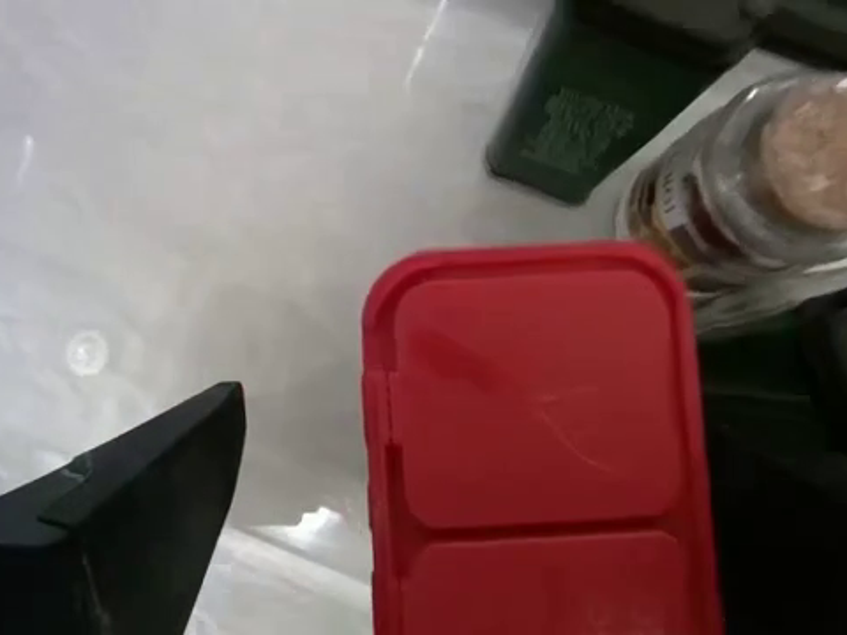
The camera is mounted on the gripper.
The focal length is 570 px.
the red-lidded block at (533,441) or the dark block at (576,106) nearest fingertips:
red-lidded block
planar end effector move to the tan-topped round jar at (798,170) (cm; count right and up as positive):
(+6.4, +4.4)
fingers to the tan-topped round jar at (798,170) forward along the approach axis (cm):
1.2
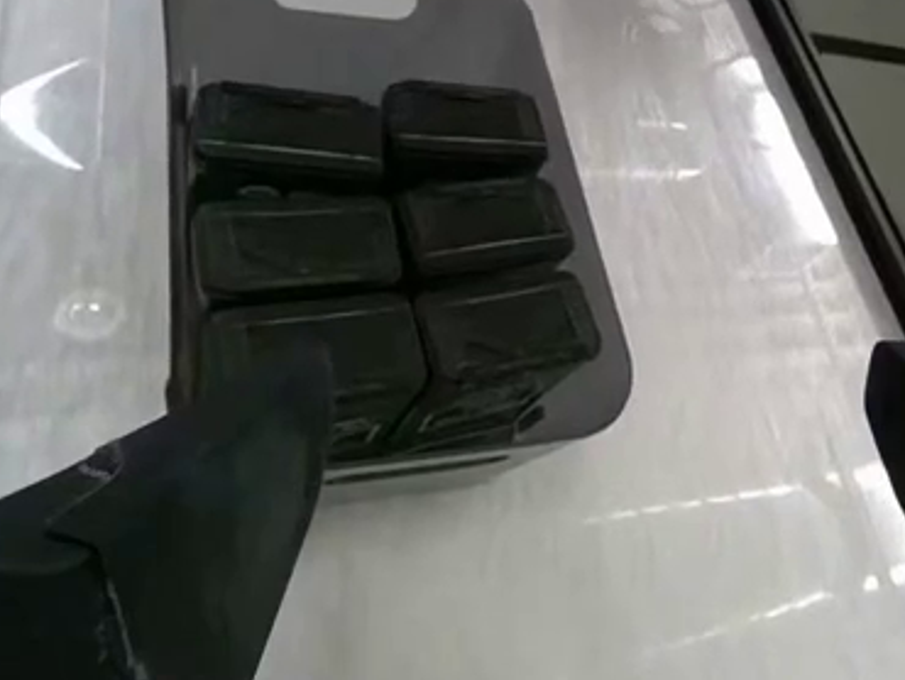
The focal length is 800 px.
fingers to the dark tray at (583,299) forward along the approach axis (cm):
14.5
